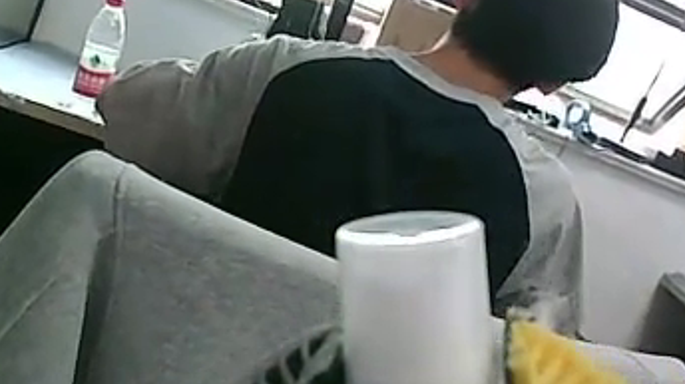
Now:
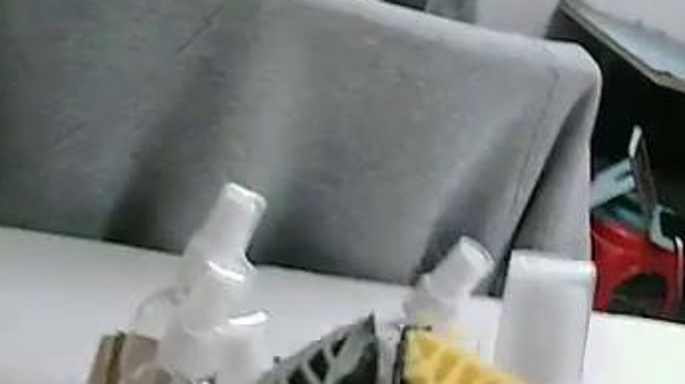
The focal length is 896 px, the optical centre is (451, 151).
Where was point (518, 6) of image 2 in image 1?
[620, 281]
